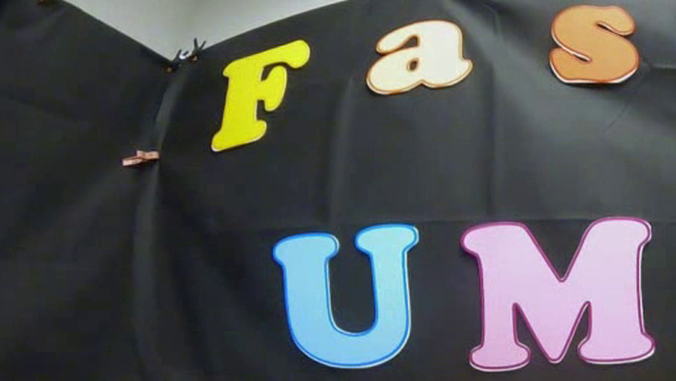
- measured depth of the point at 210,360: 106.3 cm
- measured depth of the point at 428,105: 90.4 cm
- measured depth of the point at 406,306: 82.1 cm
